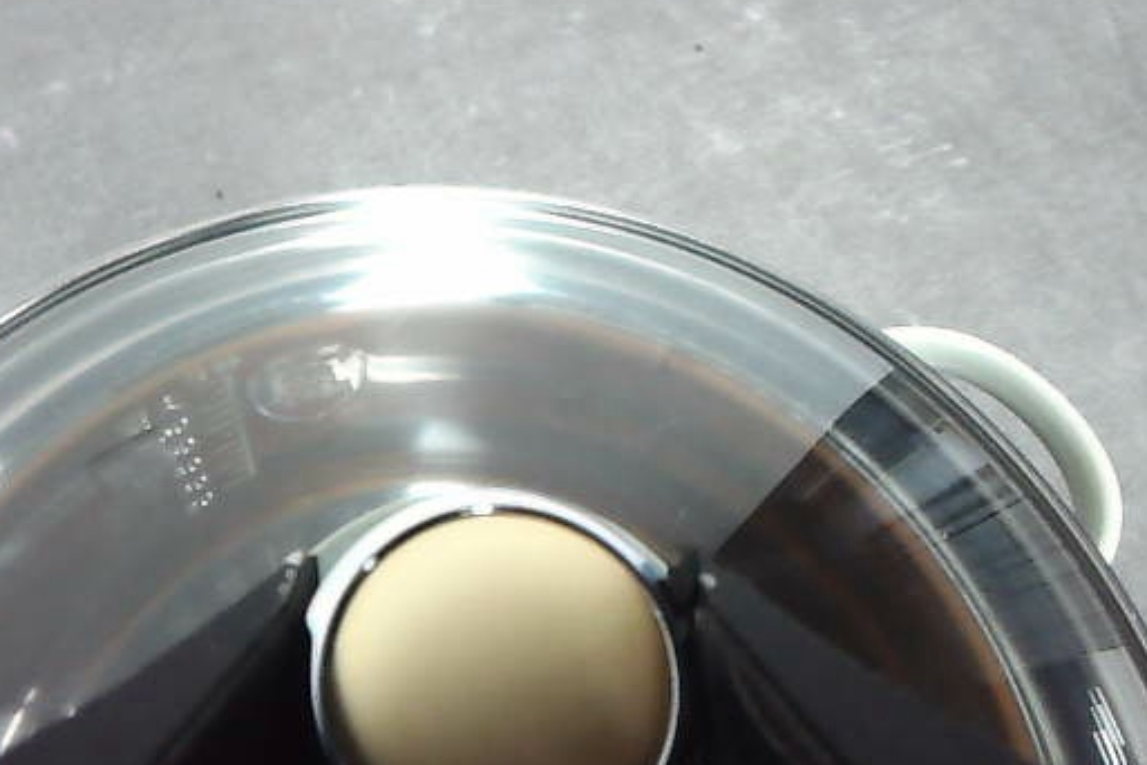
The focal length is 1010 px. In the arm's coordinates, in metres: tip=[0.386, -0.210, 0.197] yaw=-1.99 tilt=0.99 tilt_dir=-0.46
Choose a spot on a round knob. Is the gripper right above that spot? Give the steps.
Round knob: pixel (499, 683)
Going straight down, the gripper lands at: (494, 587)
Gap right in the picture ≈ 0.000 m
Gap up in the picture ≈ -0.019 m
Picture right, in the arm's axes = (cos(yaw), sin(yaw)) = (cos(-1.99), sin(-1.99)) = (-0.407, -0.913)
Picture up, in the arm's axes = (-sin(yaw), cos(yaw)) = (0.913, -0.407)
Move = gap right × picture right + gap up × picture up = 0.000 × (-0.407, -0.913) + (-0.019) × (0.913, -0.407) = (-0.017, 0.008) m
Target = tip + move = (0.386, -0.210) + (-0.017, 0.008) = (0.369, -0.202) m
Length of the move = √((-0.017)² + 0.008²) = 0.019 m
Lined up (within 0.02 m)? 0.019 < 0.02, so yes
